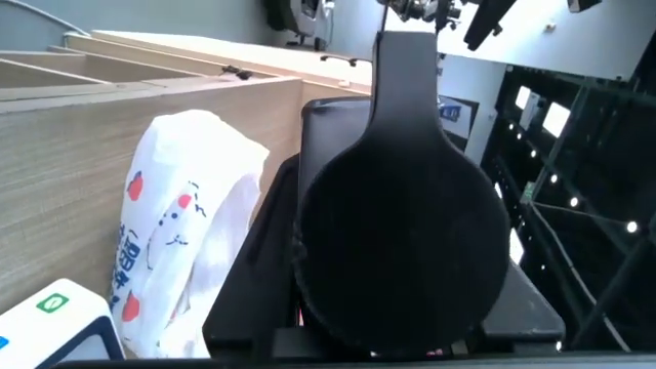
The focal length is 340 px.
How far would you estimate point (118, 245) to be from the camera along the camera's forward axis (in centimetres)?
34.6

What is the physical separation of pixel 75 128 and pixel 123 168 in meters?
0.07

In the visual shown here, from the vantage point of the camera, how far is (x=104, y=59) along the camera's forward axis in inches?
32.50

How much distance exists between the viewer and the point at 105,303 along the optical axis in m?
0.29

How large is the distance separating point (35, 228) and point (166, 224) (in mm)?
99

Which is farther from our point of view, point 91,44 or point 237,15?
point 237,15

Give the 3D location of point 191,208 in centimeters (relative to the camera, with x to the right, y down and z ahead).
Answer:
(-13.5, 2.6, 32.7)

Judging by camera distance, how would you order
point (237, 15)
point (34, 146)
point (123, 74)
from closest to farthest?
point (34, 146) < point (123, 74) < point (237, 15)

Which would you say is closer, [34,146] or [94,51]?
[34,146]

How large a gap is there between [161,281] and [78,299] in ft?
0.21

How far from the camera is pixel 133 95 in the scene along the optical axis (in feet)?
1.08

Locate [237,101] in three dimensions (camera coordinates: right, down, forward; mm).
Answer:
(-137, -122, 502)

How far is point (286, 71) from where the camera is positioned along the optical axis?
0.77 metres

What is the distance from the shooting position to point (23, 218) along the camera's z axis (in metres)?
0.26

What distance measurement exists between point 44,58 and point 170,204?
720 mm

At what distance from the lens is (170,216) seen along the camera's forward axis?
327 millimetres

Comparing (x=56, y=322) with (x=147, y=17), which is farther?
(x=147, y=17)

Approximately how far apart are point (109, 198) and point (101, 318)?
115 mm

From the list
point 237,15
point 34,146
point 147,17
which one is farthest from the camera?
point 237,15

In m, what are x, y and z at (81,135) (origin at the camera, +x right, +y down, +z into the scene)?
(-0.214, -0.041, 0.287)

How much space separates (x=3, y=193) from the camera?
0.24 metres

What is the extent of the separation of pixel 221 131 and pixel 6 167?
0.18 m

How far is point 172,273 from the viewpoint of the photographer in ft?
1.00
